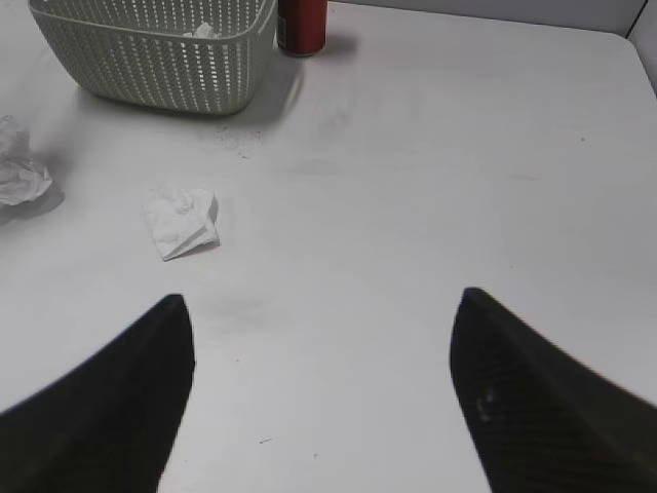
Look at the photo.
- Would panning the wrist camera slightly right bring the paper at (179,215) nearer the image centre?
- no
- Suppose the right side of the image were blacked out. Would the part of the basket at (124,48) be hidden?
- no
